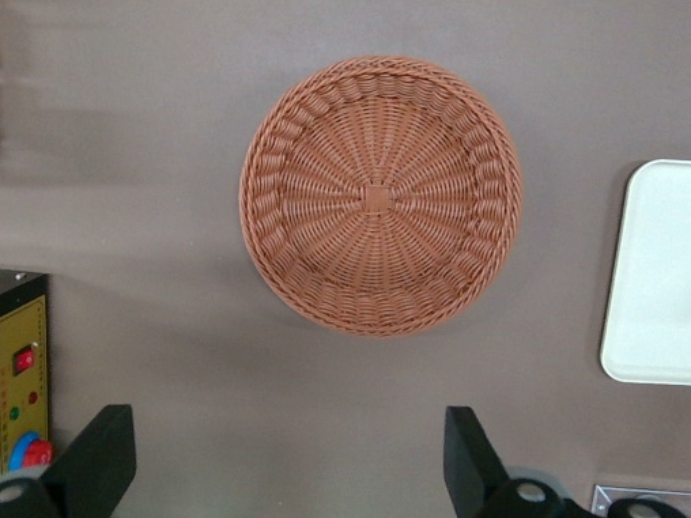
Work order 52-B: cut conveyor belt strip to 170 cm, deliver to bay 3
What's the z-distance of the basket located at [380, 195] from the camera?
58.9 cm
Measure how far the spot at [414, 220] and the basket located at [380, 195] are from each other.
4.8 cm
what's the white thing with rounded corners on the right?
It looks like a white tray, partly cut off by the edge of the photo.
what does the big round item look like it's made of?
It looks like woven wicker or a similar rattan-style material.
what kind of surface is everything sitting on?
It's a plain, smooth grey surface.
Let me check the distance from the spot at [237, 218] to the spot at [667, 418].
58.0 cm
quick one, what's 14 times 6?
14 times 6 is 84.
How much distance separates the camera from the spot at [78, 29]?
55.8 cm
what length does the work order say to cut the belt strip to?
The work order says to cut it to 170 cm.
